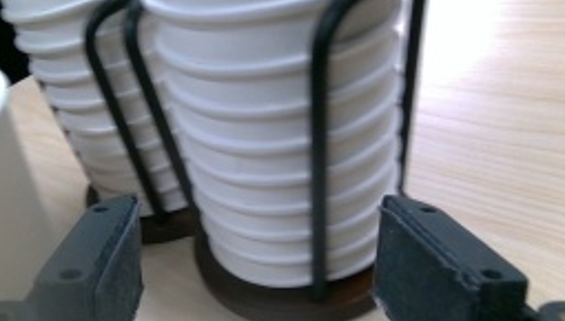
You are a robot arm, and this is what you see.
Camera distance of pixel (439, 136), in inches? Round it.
Its depth is about 12 inches.
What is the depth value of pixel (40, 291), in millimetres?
It's roughly 64 millimetres from the lens.
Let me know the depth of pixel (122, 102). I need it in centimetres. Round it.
Approximately 22 centimetres.
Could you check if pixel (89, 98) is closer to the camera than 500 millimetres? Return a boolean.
true
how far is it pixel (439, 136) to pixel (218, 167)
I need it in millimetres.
Close to 170 millimetres.
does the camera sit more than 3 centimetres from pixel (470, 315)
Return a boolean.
true
